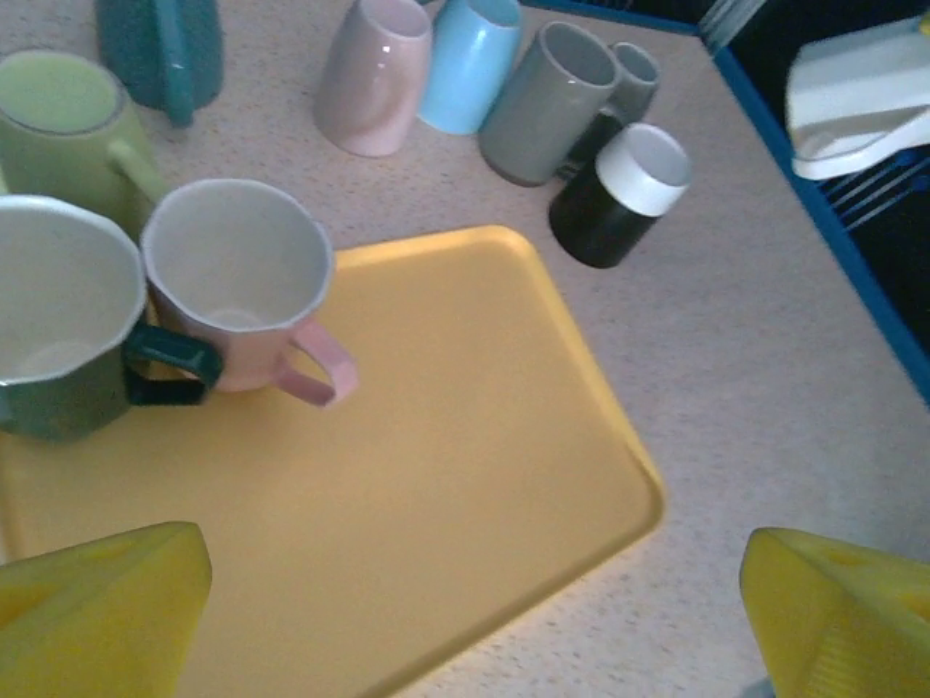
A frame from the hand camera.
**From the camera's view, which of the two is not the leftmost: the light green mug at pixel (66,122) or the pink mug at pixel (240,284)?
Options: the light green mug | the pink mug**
the pink mug

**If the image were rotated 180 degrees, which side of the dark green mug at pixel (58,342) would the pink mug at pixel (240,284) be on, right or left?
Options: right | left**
left

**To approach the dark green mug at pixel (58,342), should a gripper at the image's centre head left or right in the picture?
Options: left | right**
left

